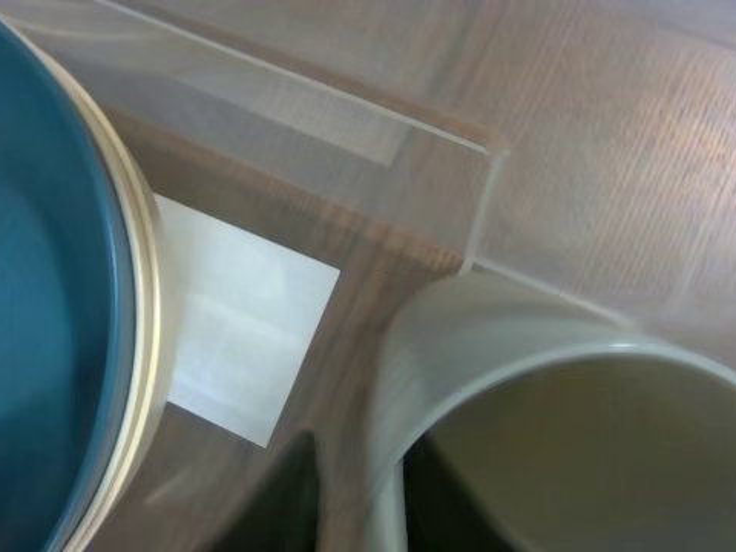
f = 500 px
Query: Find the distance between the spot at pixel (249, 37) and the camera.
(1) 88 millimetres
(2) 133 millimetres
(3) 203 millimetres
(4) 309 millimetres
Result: (3) 203 millimetres
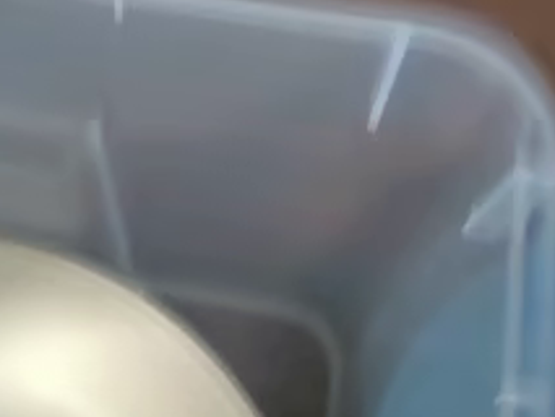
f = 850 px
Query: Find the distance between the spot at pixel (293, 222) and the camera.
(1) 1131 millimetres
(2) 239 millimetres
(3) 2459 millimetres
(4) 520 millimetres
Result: (2) 239 millimetres
